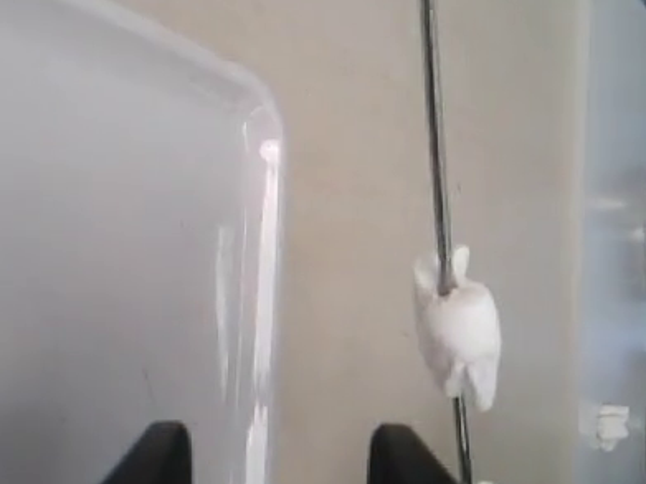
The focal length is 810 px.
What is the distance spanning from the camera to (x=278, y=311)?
332 millimetres

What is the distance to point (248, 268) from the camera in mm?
322

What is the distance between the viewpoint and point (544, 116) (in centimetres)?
70.7

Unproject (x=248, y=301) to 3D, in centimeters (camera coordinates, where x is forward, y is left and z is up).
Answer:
(32.2, 3.0, -2.4)

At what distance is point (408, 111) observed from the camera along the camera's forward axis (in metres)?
0.468

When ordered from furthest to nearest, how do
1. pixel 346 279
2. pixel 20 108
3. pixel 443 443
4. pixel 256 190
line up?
pixel 443 443, pixel 346 279, pixel 256 190, pixel 20 108

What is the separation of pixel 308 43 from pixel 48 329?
0.194 metres

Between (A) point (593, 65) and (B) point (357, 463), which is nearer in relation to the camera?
(B) point (357, 463)

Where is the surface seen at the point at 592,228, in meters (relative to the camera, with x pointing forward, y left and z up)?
(0.824, -0.265, 0.013)

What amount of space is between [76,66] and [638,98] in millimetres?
927

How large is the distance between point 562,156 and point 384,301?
1.272 feet

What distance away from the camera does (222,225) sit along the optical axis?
0.309 m

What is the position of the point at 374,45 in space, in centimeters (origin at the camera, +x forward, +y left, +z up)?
(43.0, -2.6, 10.2)

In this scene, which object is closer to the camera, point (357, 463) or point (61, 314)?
point (61, 314)

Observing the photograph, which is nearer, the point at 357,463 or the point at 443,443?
the point at 357,463

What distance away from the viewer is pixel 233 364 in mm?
314

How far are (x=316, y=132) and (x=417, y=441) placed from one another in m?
0.279

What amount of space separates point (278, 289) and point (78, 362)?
10.6 cm

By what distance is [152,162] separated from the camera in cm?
27.4

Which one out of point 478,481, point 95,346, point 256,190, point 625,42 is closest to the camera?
point 95,346

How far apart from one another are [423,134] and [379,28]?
0.250ft

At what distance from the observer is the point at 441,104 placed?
20.04 inches

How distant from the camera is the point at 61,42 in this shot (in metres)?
0.239
